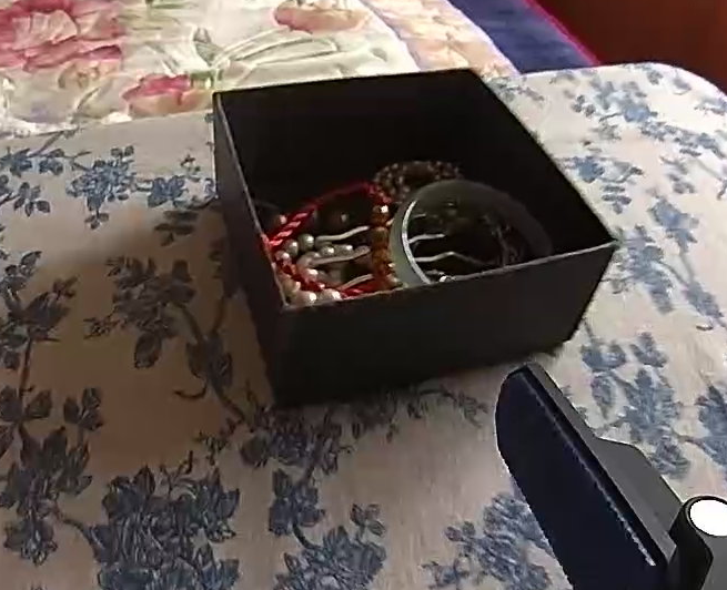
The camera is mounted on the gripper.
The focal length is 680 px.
**Question:** Please determine whether point 179,370 is closer to the camera than point 636,480. Yes or no?
**Answer:** No.

**Question:** What's the as-the-crow-flies distance from point 636,480 to point 246,336?
**Answer:** Around 19.8 cm, point to point.

**Question:** Does point 16,345 sit beyond the 16 cm mark from the camera? Yes or no?
**Answer:** Yes.

**Question:** How much distance lies between point 432,520 and point 16,345, point to point?
**Answer:** About 17.0 cm.

